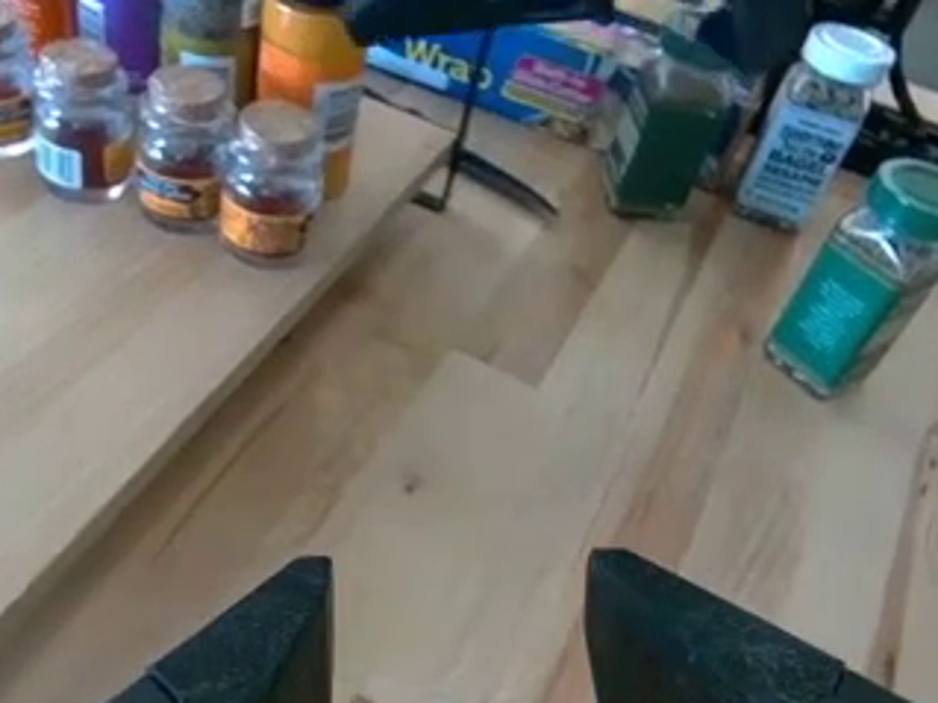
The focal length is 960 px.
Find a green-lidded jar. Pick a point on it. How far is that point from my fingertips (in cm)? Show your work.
Where the fingertips would meet: at (449, 599), depth ≈ 11.0 cm
Green-lidded jar: at (889, 251), depth ≈ 41.6 cm
Ahead = object depth - fingertip depth = 41.6 - 11.0 = 30.6 cm
Right of the fingertips ≈ 22.2 cm
Down from the fingertips ≈ -9.9 cm
Total distance = √(ahead² + right² + down²) = √(30.6² + 22.2² + (-9.9)²) = 39.1 cm
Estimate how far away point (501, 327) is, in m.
0.470
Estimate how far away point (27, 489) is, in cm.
31.0
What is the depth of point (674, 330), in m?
0.489
